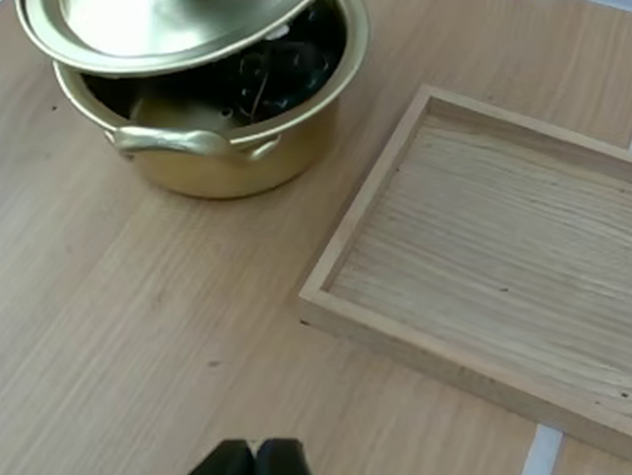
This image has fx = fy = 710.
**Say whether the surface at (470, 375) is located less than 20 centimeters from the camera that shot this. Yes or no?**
No

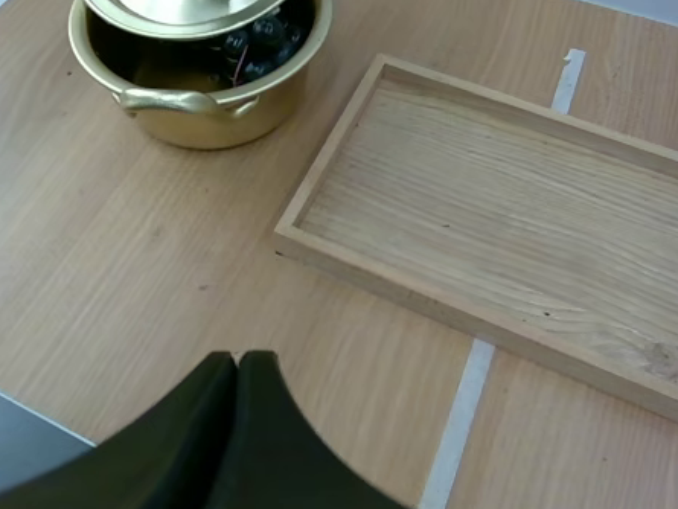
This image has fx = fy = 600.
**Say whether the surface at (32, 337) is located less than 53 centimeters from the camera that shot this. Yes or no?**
Yes

